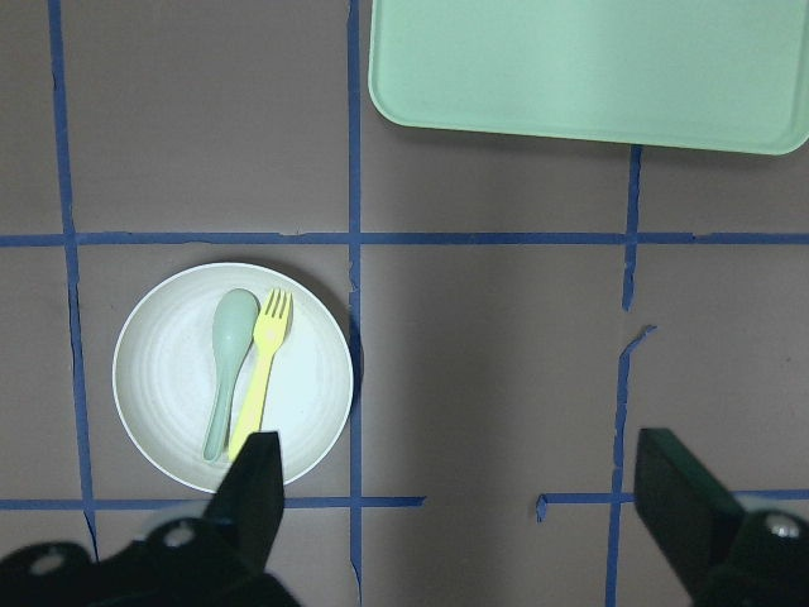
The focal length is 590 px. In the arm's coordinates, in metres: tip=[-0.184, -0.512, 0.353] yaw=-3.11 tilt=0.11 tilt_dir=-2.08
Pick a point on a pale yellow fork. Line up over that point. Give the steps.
Pale yellow fork: pixel (273, 316)
Going straight down, the gripper lands at: (414, 302)
Offset right in the picture ≈ -0.116 m
Offset up in the picture ≈ -0.008 m
Picture right, in the arm's axes = (cos(yaw), sin(yaw)) = (cos(-3.11), sin(-3.11)) = (-1.000, -0.032)
Picture up, in the arm's axes = (-sin(yaw), cos(yaw)) = (0.032, -1.000)
Move = offset right × picture right + offset up × picture up = -0.116 × (-1.000, -0.032) + (-0.008) × (0.032, -1.000) = (0.116, 0.012) m
New position = tip + move = (-0.184, -0.512) + (0.116, 0.012) = (-0.068, -0.500) m
Length of the move = √(0.116² + 0.012²) = 0.117 m
Lined up to begin with (within 0.02 m)? 0.117 ≥ 0.02, so no
